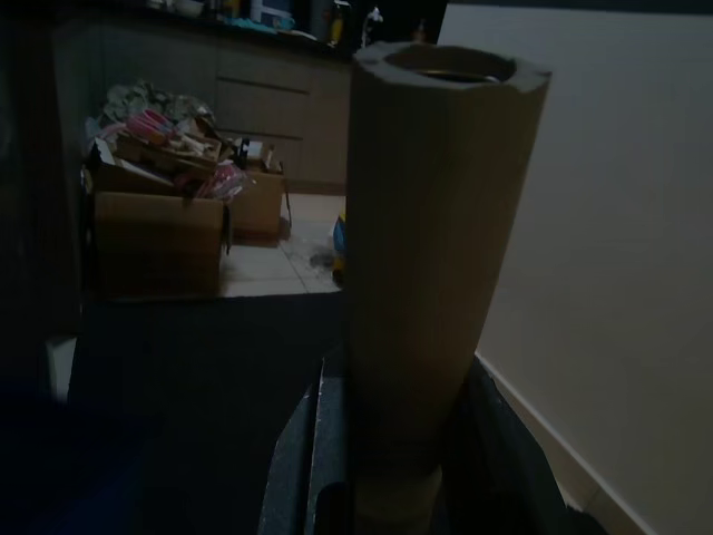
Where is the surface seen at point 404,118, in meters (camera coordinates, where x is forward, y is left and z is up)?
(0.072, -0.008, 0.023)

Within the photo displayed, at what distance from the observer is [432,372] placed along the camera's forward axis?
0.072 metres

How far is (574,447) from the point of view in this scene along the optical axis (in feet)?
3.324

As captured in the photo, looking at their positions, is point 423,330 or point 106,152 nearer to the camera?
point 423,330

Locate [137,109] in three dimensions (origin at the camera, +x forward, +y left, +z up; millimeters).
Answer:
(1713, 832, 576)

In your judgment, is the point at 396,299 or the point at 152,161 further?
the point at 152,161

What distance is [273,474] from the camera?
68 millimetres

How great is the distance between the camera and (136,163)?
1286 mm

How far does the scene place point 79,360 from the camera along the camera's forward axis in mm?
1077

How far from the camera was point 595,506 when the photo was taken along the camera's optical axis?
0.954 meters

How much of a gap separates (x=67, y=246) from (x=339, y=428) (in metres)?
1.163

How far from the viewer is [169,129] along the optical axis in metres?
1.391

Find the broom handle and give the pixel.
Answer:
[440, 223]

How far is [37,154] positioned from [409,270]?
3.650ft

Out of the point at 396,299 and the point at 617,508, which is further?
the point at 617,508

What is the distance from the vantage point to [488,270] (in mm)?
66

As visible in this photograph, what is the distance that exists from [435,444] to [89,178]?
139.6 centimetres
